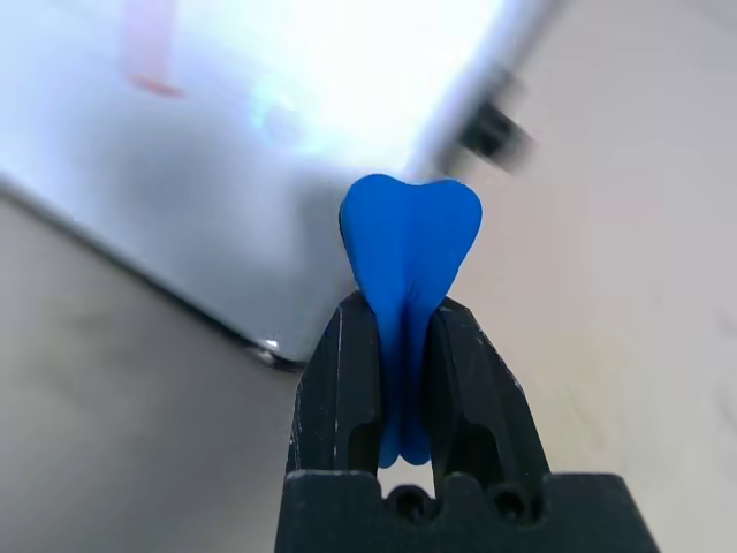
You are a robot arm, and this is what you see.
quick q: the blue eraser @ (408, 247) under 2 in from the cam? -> No.
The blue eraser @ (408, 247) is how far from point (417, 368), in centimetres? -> 2.9
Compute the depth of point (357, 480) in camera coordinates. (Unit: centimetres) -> 6.4
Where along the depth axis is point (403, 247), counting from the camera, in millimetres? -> 110
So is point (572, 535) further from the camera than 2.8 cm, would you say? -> Yes.
